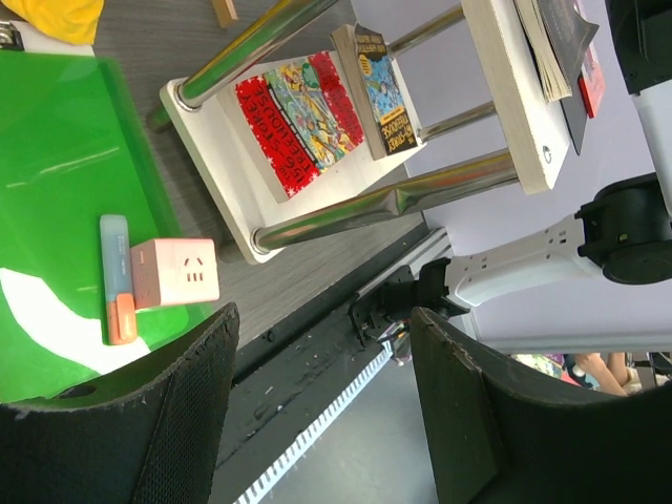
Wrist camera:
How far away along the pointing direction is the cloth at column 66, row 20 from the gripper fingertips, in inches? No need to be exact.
13
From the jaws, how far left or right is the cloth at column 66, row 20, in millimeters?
left 238
